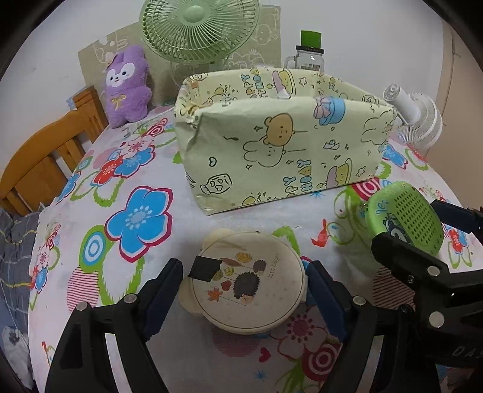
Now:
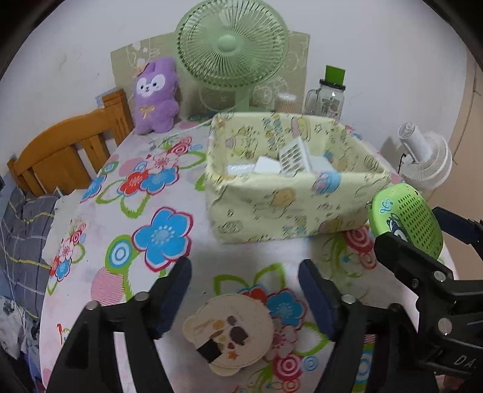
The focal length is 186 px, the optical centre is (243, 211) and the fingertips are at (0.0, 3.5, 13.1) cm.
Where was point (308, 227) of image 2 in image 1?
[314, 177]
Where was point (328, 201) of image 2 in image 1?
[335, 136]
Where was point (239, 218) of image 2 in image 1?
[226, 168]
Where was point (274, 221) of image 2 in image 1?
[272, 170]
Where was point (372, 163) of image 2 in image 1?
[372, 101]
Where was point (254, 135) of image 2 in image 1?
[233, 94]
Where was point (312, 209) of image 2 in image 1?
[317, 149]
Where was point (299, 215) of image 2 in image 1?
[301, 159]
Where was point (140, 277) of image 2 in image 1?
[115, 272]
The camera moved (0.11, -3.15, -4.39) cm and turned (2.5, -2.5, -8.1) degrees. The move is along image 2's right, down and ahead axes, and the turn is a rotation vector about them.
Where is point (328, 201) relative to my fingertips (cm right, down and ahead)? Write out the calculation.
Match in image 1: (335, 136)
Lens distortion: too large to triangulate
Depth ≈ 16.3 cm
Right of the camera ≈ 8.1 cm
Down from the camera ≈ -1.0 cm
Offset = (right, down, depth) − fingertips = (8.1, -1.0, 16.3) − (0.0, 3.5, 13.1) = (8.1, -4.5, 3.2) cm
Between the fingers? no
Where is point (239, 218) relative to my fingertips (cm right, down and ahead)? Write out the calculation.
Match in image 1: (226, 168)
Lens distortion: small
With the camera's turn undone = (226, 168) rotated by (-2.5, 2.5, 8.1) degrees = (240, 175)
Disparity in y = 175 − 218 = -43 px
Pixels from centre = 175 − 211 = -36 px
Depth = (focal length × move down − pixels from centre × move ahead) ÷ disparity = (186 × (-3.15) − (-36) × (-4.39)) ÷ (-43) = (-585.9 − 158.04) ÷ (-43) = -743.94 ÷ (-43) = 17.3 cm
Right of the camera = (x − centre x) × depth ÷ focal length = (239 − 243) × 17.3 ÷ 186 = -0.4 cm
Down from the camera = (y − centre y) × depth ÷ focal length = (218 − 211) × 17.3 ÷ 186 = 0.7 cm
Offset = (right, down, depth) − fingertips = (-0.4, 0.7, 17.3) − (0.0, 3.5, 13.1) = (-0.4, -2.8, 4.2) cm
Between the fingers? no
